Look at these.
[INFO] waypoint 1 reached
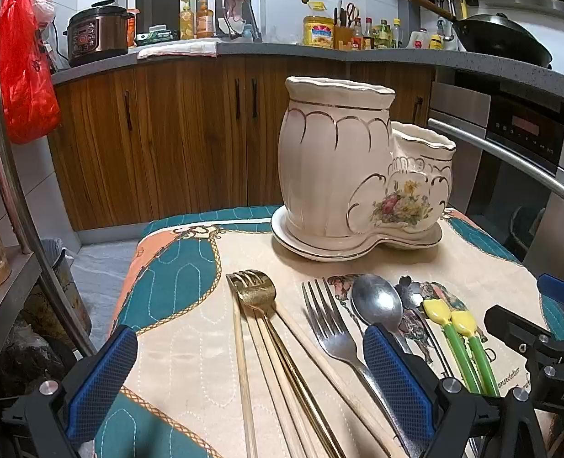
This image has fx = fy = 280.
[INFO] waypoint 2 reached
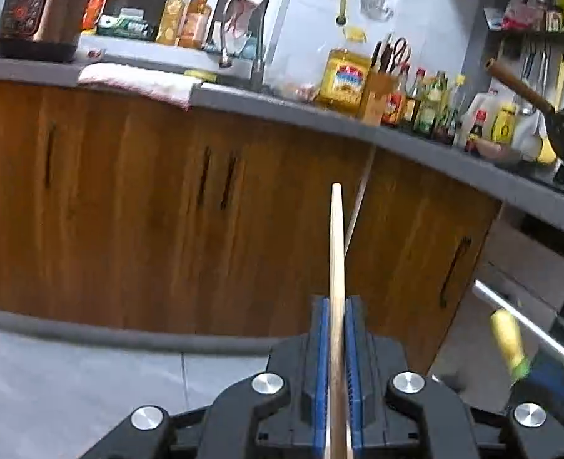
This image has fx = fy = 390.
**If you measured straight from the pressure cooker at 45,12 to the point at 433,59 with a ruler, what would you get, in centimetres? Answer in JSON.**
{"estimate_cm": 130.2}

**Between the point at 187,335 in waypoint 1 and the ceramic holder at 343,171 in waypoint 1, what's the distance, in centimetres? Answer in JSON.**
{"estimate_cm": 15.4}

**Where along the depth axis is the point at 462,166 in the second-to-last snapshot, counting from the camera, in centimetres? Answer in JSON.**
{"estimate_cm": 55.1}

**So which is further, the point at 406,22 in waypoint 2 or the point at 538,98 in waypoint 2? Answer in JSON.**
{"estimate": "point at 406,22 in waypoint 2"}

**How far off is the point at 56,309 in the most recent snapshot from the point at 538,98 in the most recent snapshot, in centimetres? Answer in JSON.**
{"estimate_cm": 130.4}

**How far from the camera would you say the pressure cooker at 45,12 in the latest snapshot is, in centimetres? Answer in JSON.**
{"estimate_cm": 73.7}

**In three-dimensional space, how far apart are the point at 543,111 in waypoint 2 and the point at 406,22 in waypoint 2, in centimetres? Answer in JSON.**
{"estimate_cm": 93.3}

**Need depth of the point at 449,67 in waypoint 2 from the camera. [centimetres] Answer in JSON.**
{"estimate_cm": 129.0}

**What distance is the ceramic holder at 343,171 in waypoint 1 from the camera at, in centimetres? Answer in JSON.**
{"estimate_cm": 19.1}

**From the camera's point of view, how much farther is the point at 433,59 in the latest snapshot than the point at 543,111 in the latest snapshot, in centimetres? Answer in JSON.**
{"estimate_cm": 64.9}

